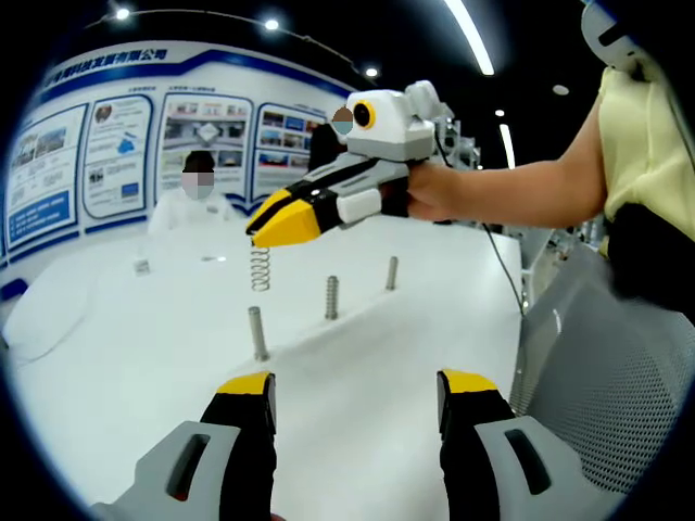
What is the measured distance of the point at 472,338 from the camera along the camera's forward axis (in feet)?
0.88

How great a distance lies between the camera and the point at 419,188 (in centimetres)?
19.3

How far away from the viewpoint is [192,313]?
0.26 meters

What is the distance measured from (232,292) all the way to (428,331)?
0.985ft

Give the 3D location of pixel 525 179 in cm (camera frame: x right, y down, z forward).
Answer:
(18.5, -9.3, 18.2)

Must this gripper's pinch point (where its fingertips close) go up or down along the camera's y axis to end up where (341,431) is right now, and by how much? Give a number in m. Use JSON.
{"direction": "down", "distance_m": 0.067}

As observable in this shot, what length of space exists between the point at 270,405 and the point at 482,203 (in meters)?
0.25

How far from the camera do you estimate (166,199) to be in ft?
3.14

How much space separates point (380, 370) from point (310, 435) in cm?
10.0

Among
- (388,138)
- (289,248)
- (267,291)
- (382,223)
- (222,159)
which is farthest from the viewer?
(222,159)

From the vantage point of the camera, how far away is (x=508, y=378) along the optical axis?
19.1cm

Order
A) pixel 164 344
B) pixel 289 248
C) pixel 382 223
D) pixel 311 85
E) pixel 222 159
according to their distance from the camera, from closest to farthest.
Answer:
pixel 164 344 < pixel 289 248 < pixel 382 223 < pixel 222 159 < pixel 311 85

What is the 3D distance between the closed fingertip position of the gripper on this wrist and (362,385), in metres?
0.09

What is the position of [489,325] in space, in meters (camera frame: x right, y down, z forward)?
(0.208, 0.090, 0.299)

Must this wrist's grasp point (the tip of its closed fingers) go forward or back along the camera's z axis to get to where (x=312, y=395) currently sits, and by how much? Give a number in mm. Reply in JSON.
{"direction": "forward", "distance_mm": 60}

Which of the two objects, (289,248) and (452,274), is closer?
(452,274)

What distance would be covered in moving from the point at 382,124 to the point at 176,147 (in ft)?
7.22

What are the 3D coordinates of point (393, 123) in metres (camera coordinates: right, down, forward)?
(0.032, -0.112, 0.154)

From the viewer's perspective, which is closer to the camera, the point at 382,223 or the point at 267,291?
the point at 267,291

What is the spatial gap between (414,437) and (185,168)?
4.813 ft

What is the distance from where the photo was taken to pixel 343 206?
0.523 feet

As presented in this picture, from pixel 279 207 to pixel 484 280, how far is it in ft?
1.61

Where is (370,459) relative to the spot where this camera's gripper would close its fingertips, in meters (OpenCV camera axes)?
(0.009, 0.078, 0.004)

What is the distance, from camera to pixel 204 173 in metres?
1.03

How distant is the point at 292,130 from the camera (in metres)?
2.23

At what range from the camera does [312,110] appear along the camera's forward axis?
230.8 centimetres

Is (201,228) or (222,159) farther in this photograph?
(222,159)
